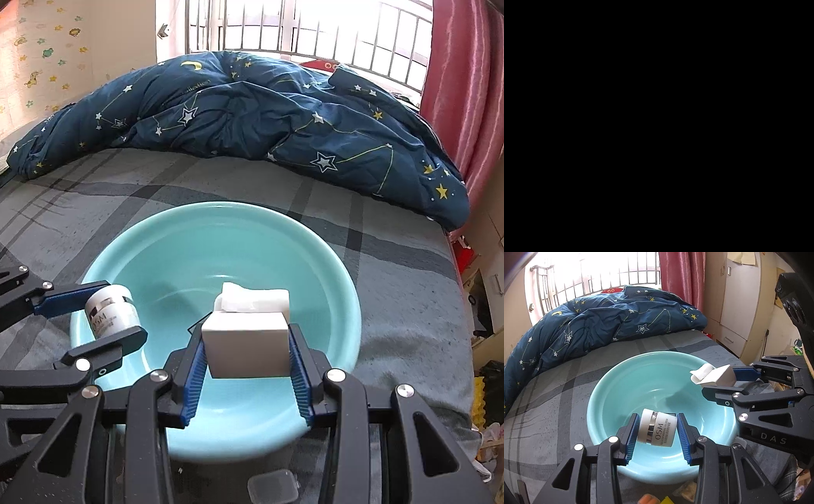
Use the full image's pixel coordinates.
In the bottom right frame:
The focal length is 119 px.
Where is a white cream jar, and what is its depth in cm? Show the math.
Position in the image: (657, 430)
Endpoints: (639, 424), (675, 432)
Size in the image = √((675 - 639)² + (432 - 424)²) = 37 px
Actual size ≈ 3.4 cm
Depth = focal length × actual size / size in the image = 119 × 3.4 / 37 = 10.9 cm
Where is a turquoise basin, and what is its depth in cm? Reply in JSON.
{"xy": [605, 388], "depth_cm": 23.0}
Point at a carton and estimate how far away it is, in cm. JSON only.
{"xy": [715, 376], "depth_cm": 12.6}
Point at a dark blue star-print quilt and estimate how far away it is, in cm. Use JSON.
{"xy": [601, 326], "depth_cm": 43.8}
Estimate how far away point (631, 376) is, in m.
0.280
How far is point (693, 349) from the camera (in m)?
0.452
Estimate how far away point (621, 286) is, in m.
1.142
